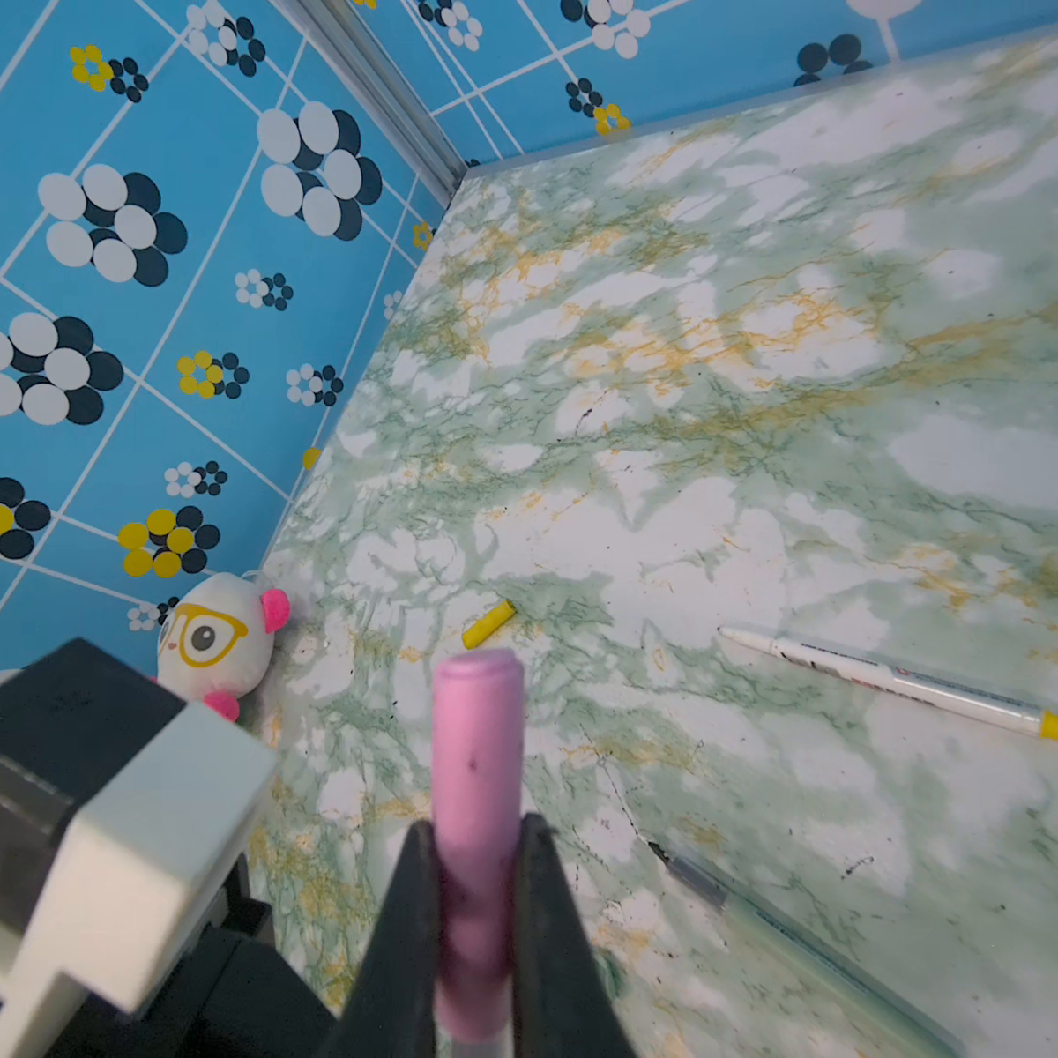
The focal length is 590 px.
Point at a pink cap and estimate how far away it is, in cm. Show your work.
Pixel: (477, 733)
Opposite edges: (436, 845), (516, 847)
Apparent span = sqrt((516 - 436)^2 + (847 - 845)^2) = 80 px
Real span ≈ 1.1 cm
Depth = focal length * real span / apparent span = 590 * 1.1 / 80 = 8.1 cm
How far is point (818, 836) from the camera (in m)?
0.252
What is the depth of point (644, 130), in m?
0.514
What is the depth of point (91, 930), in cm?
8.6
